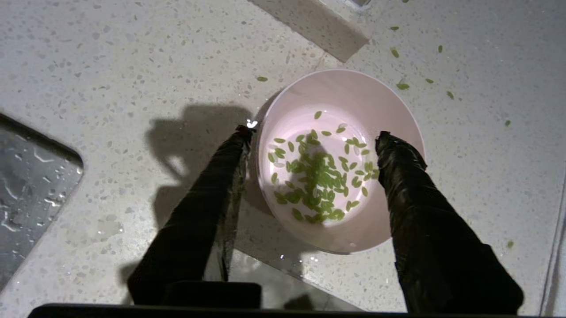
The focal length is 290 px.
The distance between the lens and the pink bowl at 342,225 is 22.9 cm.
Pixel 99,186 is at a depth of 19.0 cm.
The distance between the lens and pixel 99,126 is 19.4 cm.
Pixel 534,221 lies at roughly 31.2 cm from the camera.
